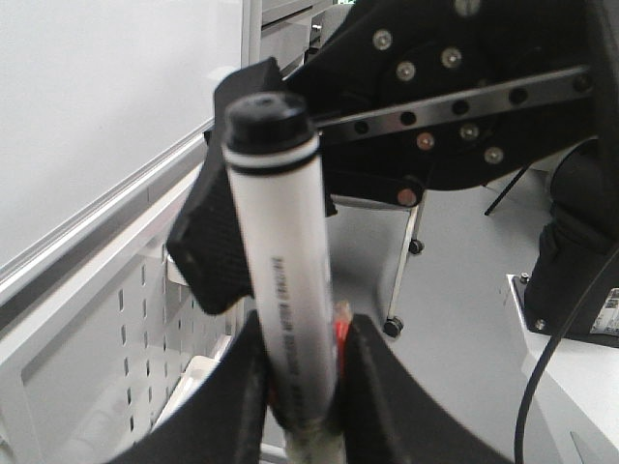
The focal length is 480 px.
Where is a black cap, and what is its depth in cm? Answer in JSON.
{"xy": [265, 121], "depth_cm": 7.5}
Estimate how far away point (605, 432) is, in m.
0.36
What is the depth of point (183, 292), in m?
0.59
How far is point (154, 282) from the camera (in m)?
0.50
